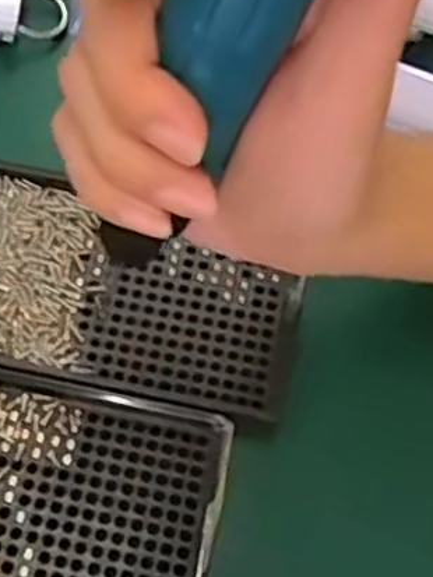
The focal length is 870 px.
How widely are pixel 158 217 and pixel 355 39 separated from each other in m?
0.069

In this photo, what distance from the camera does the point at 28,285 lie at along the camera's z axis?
1.139 ft

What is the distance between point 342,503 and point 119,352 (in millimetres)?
248

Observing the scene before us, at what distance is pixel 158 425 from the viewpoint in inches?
13.17

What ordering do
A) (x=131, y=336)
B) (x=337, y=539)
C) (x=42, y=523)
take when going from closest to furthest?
(x=42, y=523) < (x=131, y=336) < (x=337, y=539)

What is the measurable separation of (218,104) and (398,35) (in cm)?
4.4

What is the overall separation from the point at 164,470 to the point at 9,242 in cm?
11.2

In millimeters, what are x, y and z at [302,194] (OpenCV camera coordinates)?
(24, -27, 253)

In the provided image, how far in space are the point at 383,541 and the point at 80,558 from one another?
10.77 inches

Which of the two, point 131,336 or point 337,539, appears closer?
point 131,336

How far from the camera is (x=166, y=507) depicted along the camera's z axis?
1.059 feet

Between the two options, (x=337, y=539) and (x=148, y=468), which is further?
(x=337, y=539)

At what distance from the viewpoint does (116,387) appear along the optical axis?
334 millimetres

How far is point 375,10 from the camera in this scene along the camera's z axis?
19.9cm

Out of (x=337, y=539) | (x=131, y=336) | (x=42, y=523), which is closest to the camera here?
(x=42, y=523)

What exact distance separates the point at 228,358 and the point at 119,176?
13.9 centimetres

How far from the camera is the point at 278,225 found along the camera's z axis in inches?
10.35

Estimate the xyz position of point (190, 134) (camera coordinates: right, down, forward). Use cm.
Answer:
(-0.7, -3.8, 21.4)

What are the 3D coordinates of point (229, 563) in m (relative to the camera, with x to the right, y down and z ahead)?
(0.006, 0.164, 0.525)

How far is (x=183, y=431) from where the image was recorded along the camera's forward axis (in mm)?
335

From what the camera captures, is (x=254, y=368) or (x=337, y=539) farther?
(x=337, y=539)

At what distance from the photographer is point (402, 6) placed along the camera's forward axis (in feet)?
0.645

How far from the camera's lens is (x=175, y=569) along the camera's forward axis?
0.314 m
